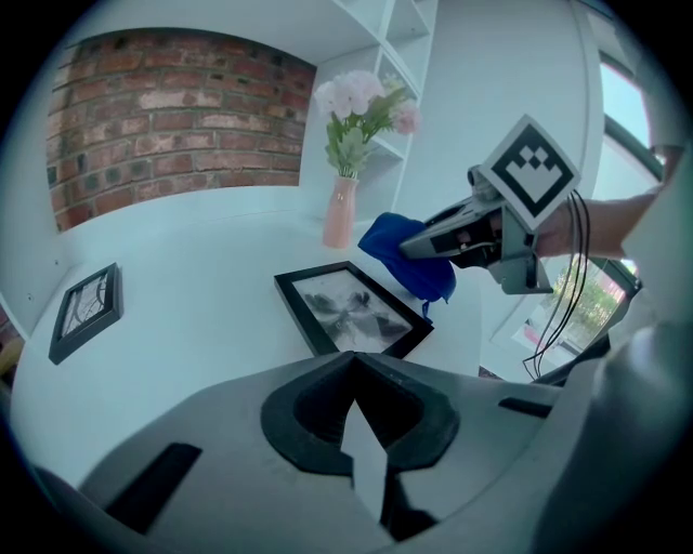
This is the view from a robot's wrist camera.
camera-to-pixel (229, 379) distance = 9 cm.
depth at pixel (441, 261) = 19 cm.
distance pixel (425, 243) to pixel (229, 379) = 21 cm.
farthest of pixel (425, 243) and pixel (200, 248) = Pixel (200, 248).
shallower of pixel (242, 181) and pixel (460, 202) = Pixel (460, 202).
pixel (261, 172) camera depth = 45 cm.
